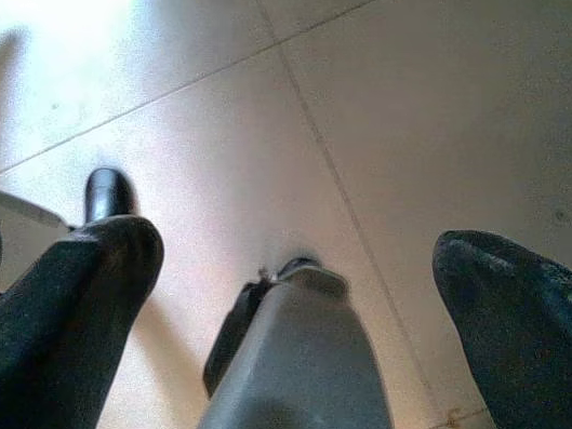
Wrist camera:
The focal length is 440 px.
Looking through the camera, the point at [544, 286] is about 70 millimetres away.
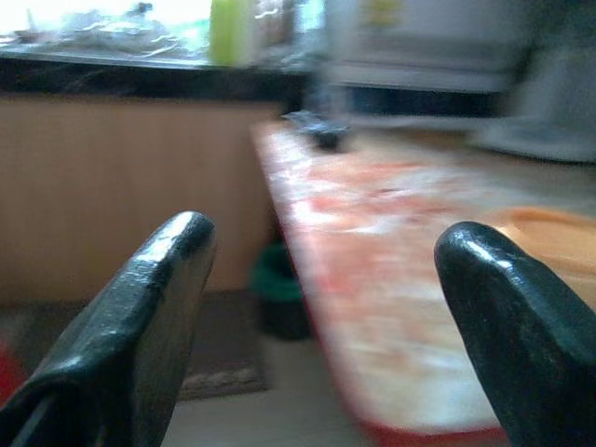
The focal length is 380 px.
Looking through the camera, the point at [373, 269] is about 330 millimetres away.
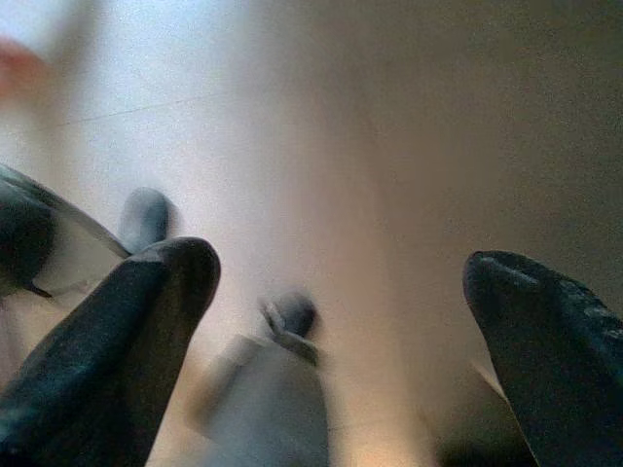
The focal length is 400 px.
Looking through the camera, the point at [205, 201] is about 613 millimetres away.
